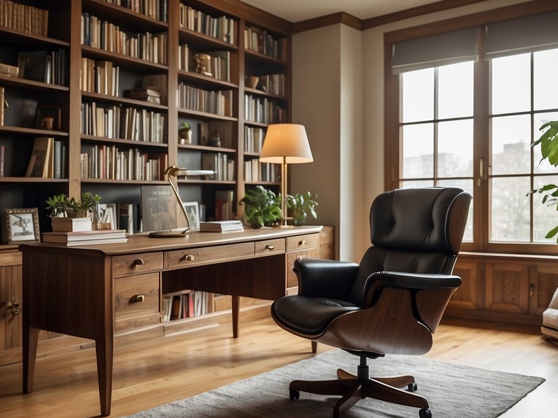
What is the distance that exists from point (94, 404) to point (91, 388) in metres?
0.24

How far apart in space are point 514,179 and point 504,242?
1.60 feet

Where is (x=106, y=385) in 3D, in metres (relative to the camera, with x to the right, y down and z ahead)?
(-0.74, 0.76, 2.50)

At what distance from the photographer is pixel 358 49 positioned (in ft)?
17.4

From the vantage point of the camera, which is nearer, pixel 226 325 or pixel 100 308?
pixel 100 308

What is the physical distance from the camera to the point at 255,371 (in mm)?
3250

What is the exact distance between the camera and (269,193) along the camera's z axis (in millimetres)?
4343

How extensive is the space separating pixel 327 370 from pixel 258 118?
8.10ft

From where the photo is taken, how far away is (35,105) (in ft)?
11.7

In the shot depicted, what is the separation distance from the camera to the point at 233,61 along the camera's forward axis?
188 inches

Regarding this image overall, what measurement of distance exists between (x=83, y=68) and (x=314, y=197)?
2.34 metres

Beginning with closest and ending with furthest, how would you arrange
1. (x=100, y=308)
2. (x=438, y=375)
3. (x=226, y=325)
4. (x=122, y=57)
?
(x=100, y=308) < (x=438, y=375) < (x=122, y=57) < (x=226, y=325)

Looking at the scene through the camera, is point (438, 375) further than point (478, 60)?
No

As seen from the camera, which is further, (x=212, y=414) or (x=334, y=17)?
(x=334, y=17)

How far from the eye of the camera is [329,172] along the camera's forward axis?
5.08m

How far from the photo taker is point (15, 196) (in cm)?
348

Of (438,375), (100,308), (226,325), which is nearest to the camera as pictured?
(100,308)

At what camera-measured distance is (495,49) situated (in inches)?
183

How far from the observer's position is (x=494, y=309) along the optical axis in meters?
4.63

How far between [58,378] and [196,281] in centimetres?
115

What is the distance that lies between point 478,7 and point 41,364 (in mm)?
4083

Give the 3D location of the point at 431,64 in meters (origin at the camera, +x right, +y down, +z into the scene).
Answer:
(1.25, -1.19, 4.95)

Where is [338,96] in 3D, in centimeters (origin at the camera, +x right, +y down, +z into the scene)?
(51, -96, 505)
